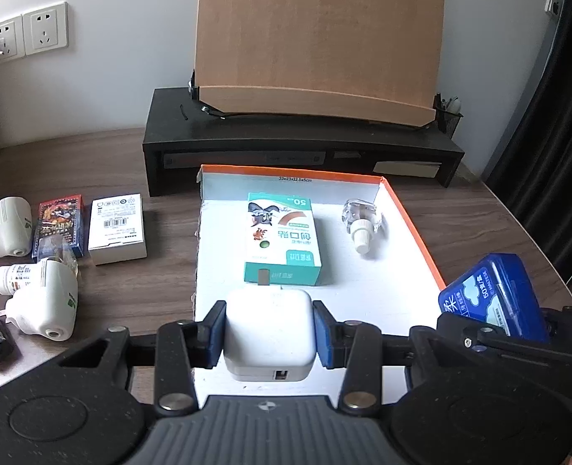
Euclidean the surface at 261,56–the surface at 35,178 (centimeters): 37
nearer to lens (the surface at 414,278 / the surface at 311,390): surface at 311,390
the surface at 261,56 depth (from camera) (centimeters): 36
the surface at 455,327 → the surface at 491,208 length (centimeters): 46
the surface at 35,178 observed depth (centimeters): 35
the surface at 491,208 range from camera (centimeters): 49
depth of the surface at 455,327 (centimeters): 15
viewer distance to the surface at 234,440 (centimeters): 5
